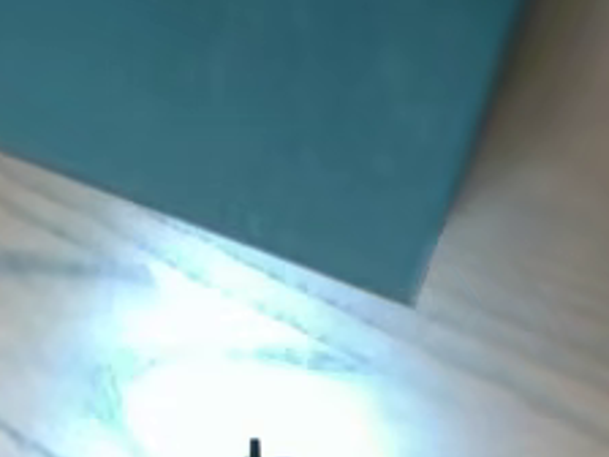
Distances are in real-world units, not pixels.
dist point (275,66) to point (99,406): 0.163m.
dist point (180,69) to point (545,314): 0.137m.
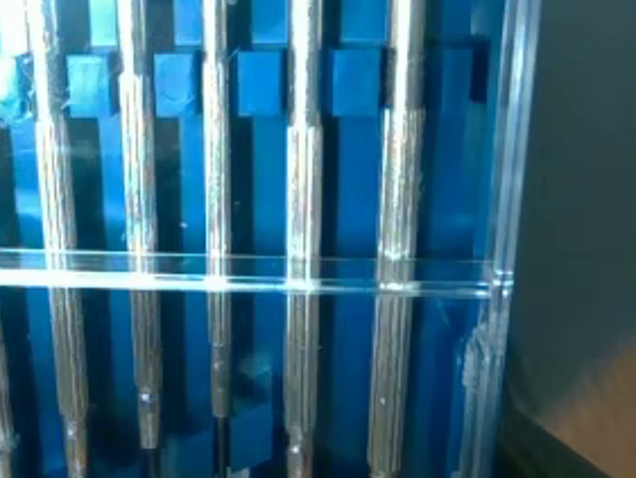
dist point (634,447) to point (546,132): 0.130m.
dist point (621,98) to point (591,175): 0.034m.
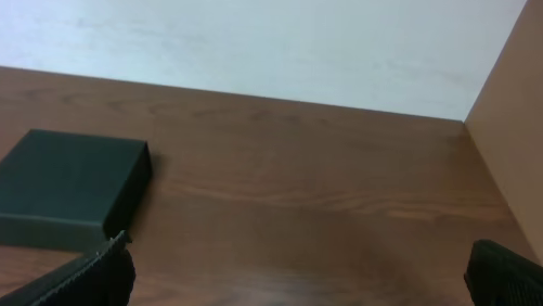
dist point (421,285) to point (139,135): 0.628m.
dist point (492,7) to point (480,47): 0.092m.
